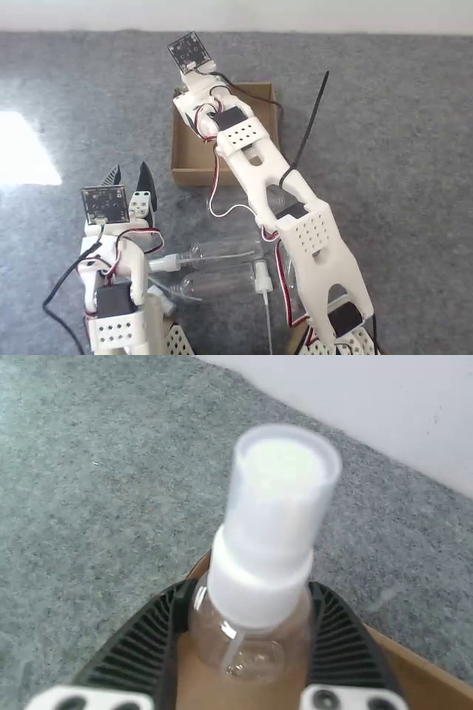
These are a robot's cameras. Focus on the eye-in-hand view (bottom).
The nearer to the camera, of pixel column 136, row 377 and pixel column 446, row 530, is pixel column 446, row 530.
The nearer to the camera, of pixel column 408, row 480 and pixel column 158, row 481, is pixel column 158, row 481.
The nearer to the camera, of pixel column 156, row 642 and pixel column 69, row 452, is pixel column 156, row 642.
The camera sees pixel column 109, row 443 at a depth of 13.1 inches.
